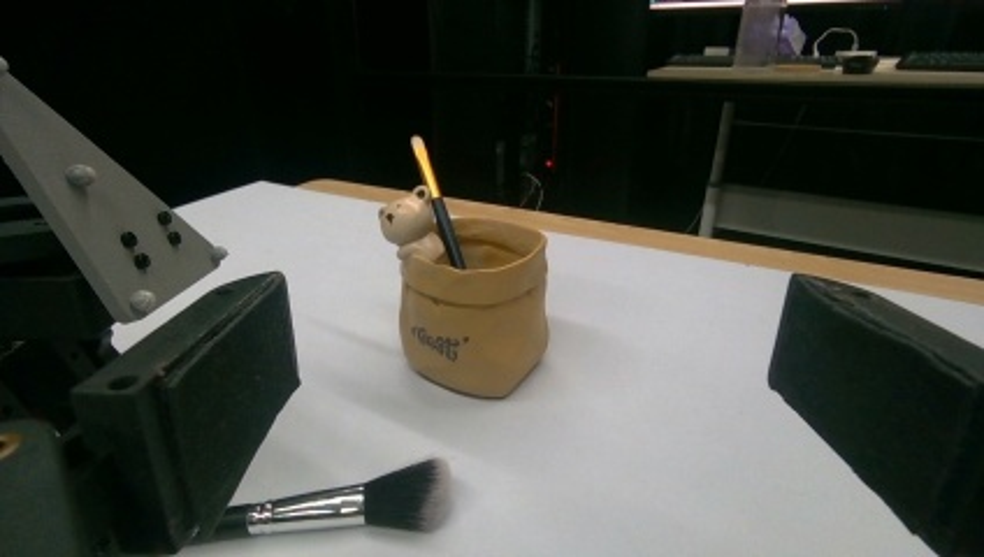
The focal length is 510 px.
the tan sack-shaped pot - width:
0.078 m
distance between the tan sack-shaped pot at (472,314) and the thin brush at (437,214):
0.061 m
